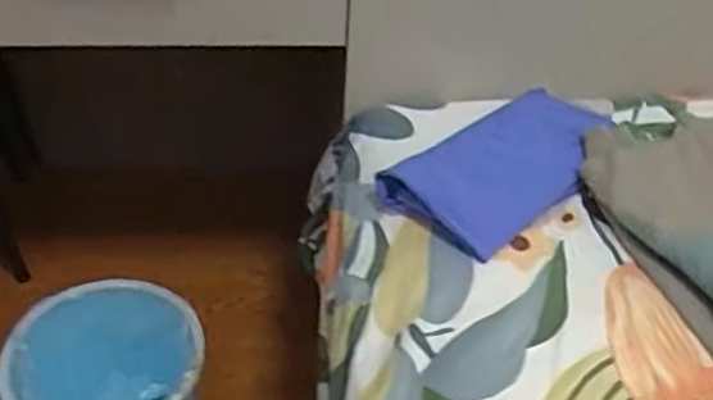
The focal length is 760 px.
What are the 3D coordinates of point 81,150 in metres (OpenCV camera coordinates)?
(-0.467, -0.084, 1.291)

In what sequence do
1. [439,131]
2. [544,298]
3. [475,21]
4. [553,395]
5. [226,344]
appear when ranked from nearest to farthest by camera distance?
[553,395], [544,298], [439,131], [475,21], [226,344]

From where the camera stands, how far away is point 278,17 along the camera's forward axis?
2.766ft

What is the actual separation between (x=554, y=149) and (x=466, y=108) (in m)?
0.124

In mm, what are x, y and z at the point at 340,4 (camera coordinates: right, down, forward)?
(-18, -217, 843)

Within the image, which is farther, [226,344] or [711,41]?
[226,344]

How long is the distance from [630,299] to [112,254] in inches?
38.02

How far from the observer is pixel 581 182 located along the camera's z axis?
31.16 inches

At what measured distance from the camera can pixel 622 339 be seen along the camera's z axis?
2.169ft

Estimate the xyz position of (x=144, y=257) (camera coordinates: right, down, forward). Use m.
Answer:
(-0.385, 0.104, 1.379)

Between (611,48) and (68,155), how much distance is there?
0.888 m

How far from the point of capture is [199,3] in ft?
2.681

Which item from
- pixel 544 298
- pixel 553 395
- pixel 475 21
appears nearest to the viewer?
pixel 553 395

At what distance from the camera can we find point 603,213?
2.550 feet

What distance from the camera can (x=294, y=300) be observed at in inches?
53.51

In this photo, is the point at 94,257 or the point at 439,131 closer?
the point at 439,131

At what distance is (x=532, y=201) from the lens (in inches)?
30.60

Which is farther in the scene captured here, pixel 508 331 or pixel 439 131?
pixel 439 131

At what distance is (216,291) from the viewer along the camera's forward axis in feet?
4.492

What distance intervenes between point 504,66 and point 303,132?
1.331 feet

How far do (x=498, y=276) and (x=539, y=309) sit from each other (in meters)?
0.051

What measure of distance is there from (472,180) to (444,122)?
0.112 meters

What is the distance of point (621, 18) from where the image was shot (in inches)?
40.22
